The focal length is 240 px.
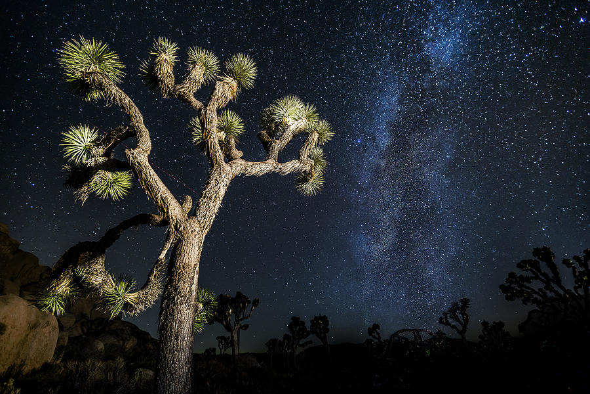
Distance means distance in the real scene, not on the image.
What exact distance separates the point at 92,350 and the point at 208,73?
49.2 ft

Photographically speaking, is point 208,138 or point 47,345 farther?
point 47,345

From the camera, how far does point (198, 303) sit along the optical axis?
5.93 m

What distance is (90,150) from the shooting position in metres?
5.42

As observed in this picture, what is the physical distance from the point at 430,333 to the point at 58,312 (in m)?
9.30

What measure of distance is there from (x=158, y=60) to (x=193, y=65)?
871 millimetres

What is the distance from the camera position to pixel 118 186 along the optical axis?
606cm

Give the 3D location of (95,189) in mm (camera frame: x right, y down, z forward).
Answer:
(-4796, -181, 5836)

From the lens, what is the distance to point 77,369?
23.6 feet

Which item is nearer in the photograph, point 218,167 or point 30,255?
point 218,167

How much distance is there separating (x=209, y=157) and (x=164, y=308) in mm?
3317

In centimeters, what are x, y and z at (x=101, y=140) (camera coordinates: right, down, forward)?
(-460, -135, 577)

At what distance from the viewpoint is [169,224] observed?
4871 millimetres

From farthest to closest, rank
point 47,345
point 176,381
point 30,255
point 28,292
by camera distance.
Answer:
point 30,255, point 28,292, point 47,345, point 176,381

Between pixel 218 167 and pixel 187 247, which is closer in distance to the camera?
pixel 187 247

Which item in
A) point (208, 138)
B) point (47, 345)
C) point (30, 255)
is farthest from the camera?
point (30, 255)

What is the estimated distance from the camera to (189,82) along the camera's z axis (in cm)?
622

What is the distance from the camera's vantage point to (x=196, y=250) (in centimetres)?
475

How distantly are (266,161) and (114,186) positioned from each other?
150 inches

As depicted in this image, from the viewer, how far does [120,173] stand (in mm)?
6266

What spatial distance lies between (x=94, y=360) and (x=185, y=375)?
778cm

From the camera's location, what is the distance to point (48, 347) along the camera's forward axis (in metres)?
7.19

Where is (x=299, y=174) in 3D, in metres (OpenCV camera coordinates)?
(0.15, -0.78, 8.34)
